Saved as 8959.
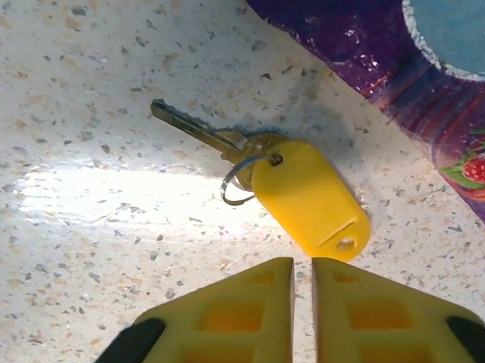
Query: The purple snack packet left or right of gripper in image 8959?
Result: right
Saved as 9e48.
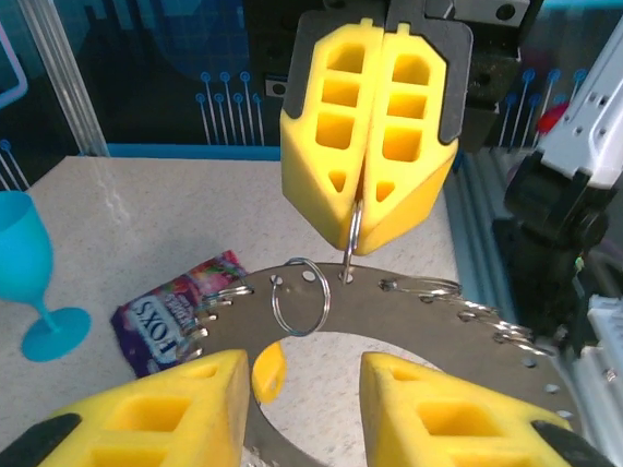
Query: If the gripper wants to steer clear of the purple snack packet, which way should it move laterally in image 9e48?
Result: right
